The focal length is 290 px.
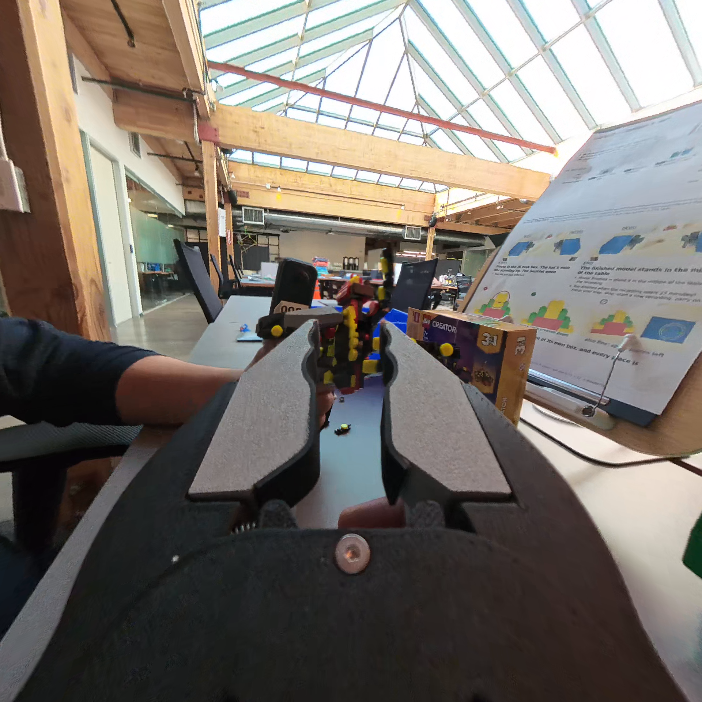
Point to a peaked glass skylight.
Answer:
[456, 76]

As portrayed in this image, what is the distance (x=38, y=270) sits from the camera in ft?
2.731

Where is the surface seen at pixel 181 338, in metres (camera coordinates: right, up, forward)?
(-2.193, 0.168, 3.803)

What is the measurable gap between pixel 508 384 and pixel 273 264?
4265 millimetres

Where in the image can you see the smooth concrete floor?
(159, 327)

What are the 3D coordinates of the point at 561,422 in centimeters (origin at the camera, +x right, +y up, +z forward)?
(29.7, -10.1, 41.5)

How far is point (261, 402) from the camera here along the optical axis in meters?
0.086

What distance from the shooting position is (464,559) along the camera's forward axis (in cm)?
4.9

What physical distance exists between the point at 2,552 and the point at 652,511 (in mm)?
576

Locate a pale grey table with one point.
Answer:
[224,331]

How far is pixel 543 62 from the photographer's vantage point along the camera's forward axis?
4958mm

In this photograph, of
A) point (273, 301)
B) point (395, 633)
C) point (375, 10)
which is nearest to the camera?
point (395, 633)

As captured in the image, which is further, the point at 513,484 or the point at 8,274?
the point at 8,274

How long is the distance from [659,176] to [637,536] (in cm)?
42.4

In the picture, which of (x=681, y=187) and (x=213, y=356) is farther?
(x=213, y=356)

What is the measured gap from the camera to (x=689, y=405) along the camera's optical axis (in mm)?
251

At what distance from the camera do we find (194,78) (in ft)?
11.832

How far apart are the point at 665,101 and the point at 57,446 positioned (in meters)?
8.372

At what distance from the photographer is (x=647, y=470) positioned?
1.058 ft

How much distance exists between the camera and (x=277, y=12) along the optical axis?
13.462 ft
